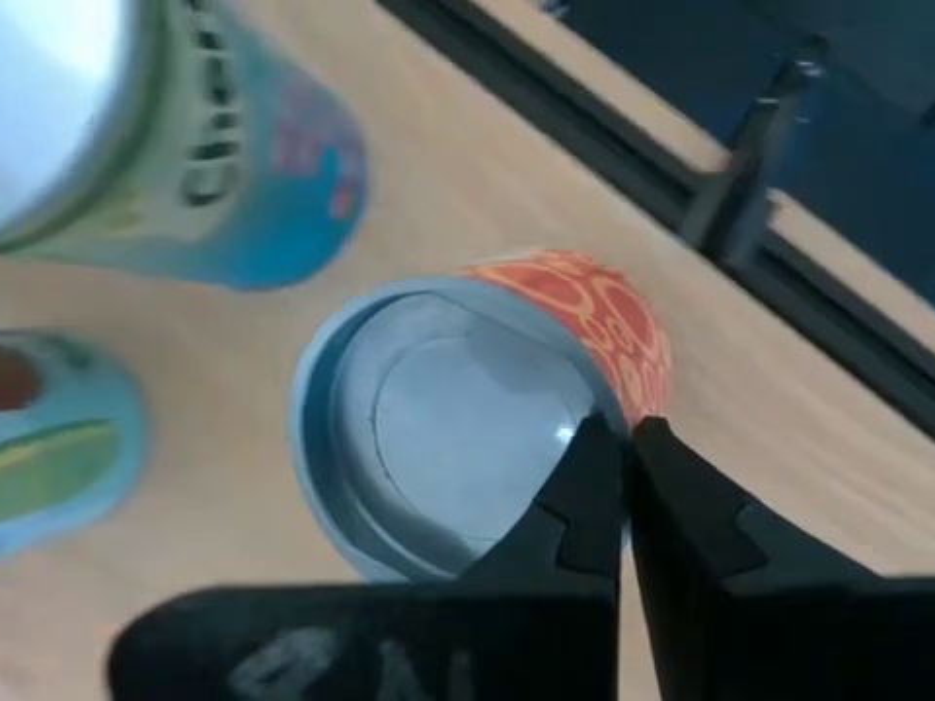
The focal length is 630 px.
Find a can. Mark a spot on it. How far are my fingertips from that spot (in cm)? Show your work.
Where the fingertips would meet: pixel (621, 455), depth ≈ 10.9 cm
Can: pixel (43, 429), depth ≈ 15.4 cm
Forward = object depth − fingertip depth = 15.4 − 10.9 = 4.5 cm
Right of the fingertips ≈ -13.8 cm
Down from the fingertips ≈ 0.2 cm
Straight-line distance = √(forward² + right² + down²) = √(4.5² + (-13.8)² + 0.2²) = 14.5 cm
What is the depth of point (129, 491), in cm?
19.0
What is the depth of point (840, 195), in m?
0.56
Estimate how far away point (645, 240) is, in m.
0.18
